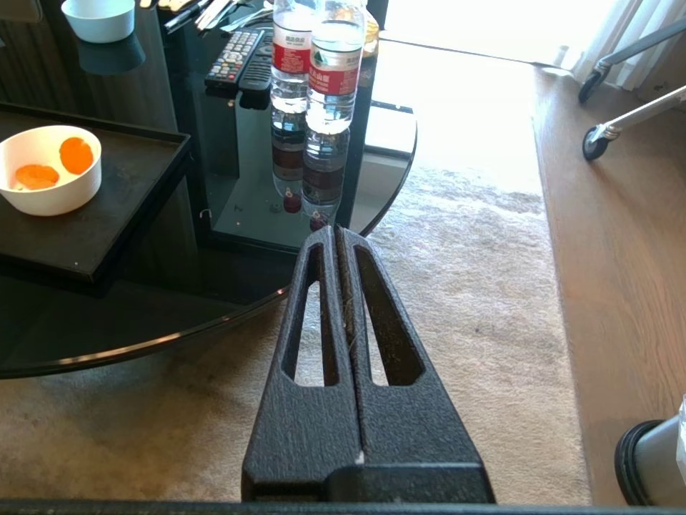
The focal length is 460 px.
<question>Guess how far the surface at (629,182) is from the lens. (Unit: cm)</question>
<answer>139.1</answer>
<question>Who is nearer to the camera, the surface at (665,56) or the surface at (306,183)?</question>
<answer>surface at (306,183)</answer>
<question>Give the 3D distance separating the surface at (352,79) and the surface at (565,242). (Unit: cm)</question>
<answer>83.7</answer>
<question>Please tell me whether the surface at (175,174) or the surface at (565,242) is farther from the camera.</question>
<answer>surface at (565,242)</answer>
